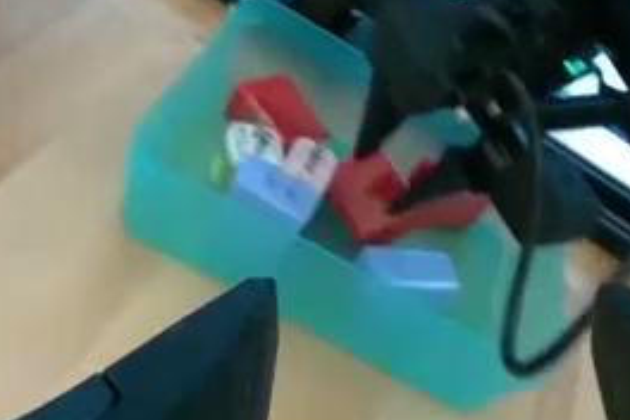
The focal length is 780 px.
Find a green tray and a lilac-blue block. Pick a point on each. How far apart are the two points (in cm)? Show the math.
Green tray: at (425, 340), depth ≈ 41.6 cm
Lilac-blue block: at (266, 184), depth ≈ 41.7 cm
Gap across the image ≈ 12.0 cm
Depth gap = 41.7 − 41.6 = 0.1 cm
Distance = √(gap across the image² + depth gap²) = √(12.0² + 0.1²) = 12.0 cm
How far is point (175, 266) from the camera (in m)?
0.424
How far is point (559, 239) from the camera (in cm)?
37.2
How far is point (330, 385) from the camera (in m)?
0.419
